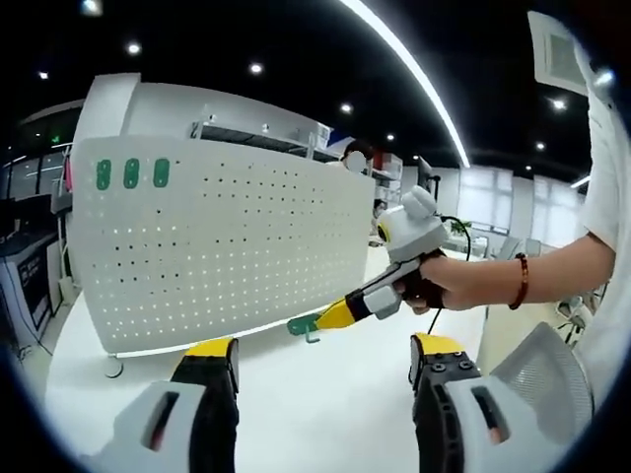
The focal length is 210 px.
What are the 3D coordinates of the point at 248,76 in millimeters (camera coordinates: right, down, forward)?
(-998, -2288, 2085)

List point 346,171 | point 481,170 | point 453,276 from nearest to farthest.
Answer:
point 453,276
point 346,171
point 481,170

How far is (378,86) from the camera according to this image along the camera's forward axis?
7.788 feet

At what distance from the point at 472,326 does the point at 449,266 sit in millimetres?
439

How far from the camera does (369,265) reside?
3.360ft

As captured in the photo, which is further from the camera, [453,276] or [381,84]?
[381,84]

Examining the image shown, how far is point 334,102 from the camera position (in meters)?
3.007

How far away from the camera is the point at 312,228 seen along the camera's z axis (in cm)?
46.5

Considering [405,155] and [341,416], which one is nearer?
[341,416]

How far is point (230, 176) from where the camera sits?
1.036 feet

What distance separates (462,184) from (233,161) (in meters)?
6.229

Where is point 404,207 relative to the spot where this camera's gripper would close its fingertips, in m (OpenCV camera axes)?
(0.096, -0.088, 0.094)

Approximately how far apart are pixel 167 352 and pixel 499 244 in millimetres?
6297

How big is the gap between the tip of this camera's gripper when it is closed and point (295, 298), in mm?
363

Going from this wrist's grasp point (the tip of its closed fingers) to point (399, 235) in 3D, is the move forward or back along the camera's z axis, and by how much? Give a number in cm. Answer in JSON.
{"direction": "forward", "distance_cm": 9.0}

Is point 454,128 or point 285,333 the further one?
point 454,128

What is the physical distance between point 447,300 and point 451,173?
20.463 ft

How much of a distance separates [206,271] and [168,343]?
0.168m

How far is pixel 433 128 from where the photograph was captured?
10.966 feet

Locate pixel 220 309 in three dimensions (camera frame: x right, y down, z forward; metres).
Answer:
(-0.190, 0.130, 0.347)

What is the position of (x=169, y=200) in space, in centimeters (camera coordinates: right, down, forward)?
(-23.2, -6.2, 25.2)

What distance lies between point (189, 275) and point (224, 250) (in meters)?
0.076

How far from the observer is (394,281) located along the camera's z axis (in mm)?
203

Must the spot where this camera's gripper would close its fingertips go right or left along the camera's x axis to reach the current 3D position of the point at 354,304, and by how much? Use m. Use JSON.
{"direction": "right", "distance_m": 0.038}

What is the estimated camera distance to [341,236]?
0.543 m

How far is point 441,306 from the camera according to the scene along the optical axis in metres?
0.225

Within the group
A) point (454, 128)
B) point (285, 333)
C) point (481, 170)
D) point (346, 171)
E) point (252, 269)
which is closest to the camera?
point (252, 269)
